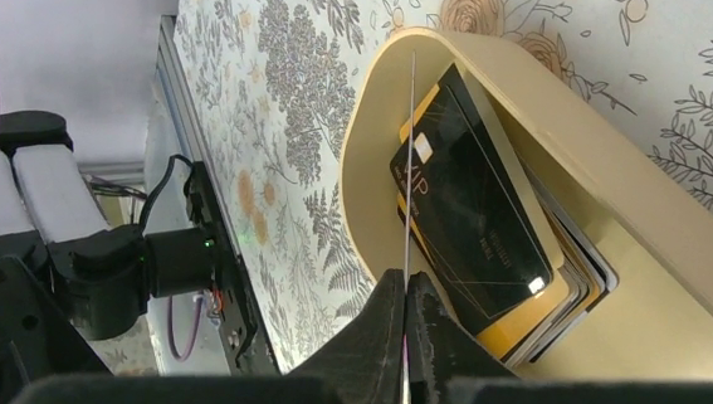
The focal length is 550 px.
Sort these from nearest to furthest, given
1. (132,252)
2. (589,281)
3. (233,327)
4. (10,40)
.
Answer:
(589,281) → (132,252) → (233,327) → (10,40)

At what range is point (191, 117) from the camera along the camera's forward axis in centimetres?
60.6

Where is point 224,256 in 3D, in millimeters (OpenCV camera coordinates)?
(-123, 51, 526)

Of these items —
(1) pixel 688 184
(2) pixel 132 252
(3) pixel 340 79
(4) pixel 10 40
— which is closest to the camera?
(1) pixel 688 184

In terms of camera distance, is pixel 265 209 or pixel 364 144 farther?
pixel 265 209

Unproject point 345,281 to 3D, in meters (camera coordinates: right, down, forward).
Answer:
(-0.006, 0.049, 0.340)

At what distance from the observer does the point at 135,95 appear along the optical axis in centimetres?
75.1

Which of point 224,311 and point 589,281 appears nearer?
point 589,281

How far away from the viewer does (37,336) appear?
0.323 metres

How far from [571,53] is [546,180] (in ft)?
0.144

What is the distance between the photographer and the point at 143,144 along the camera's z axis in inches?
32.85

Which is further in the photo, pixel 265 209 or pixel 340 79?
pixel 265 209

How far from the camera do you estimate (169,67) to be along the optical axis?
667mm

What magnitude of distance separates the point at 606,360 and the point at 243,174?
36.3cm

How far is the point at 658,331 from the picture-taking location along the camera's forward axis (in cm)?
15.7

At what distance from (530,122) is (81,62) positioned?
671 mm

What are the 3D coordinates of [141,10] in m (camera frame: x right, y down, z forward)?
(-0.244, -0.218, 0.650)

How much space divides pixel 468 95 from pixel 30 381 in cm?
28.9

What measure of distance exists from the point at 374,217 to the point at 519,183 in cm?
7.8

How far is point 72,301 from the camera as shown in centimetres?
46.2

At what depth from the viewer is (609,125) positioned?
0.158m

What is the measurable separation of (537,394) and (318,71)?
1.058 ft

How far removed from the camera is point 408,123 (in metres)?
0.229
